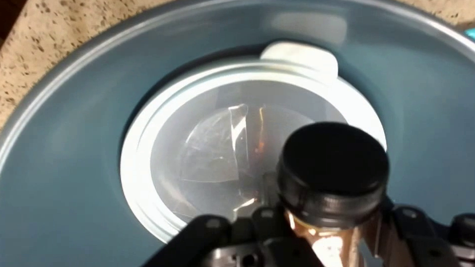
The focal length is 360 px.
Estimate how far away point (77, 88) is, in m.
0.156
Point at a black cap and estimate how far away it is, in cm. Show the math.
Pixel: (332, 178)
Opposite edges: (277, 171), (387, 178)
Span in the image = √((387 - 277)² + (178 - 171)²) = 110 px
True span ≈ 3.9 cm
Distance from the camera = focal length × true span / span in the image = 360 × 3.9 / 110 = 12.8 cm
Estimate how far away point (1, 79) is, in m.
0.263
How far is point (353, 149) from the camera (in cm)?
13.8
